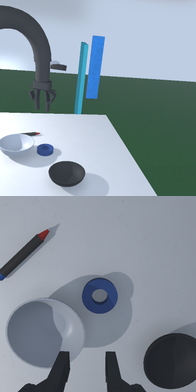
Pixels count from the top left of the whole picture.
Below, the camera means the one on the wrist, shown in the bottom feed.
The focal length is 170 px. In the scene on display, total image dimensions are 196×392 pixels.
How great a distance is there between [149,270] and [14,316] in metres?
0.270

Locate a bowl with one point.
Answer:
[44,332]

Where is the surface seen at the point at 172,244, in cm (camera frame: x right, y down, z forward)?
(14.4, -9.5, 33.1)

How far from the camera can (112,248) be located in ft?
1.087

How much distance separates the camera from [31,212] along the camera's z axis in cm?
31.3

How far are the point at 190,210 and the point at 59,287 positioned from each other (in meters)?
0.286

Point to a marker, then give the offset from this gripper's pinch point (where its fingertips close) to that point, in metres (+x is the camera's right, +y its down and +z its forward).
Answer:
(21, 255), offset (-0.127, -0.134, 0.146)

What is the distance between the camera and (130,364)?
40.1cm

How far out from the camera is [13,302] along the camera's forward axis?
356 mm

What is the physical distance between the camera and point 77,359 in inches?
15.54

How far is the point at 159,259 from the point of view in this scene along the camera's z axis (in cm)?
33.8

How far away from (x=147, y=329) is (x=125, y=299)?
0.281ft

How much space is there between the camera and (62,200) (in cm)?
30.8

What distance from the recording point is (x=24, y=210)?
0.312 meters

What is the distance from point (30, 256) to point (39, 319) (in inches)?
4.99

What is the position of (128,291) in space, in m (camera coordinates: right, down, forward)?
(0.062, -0.005, 0.354)
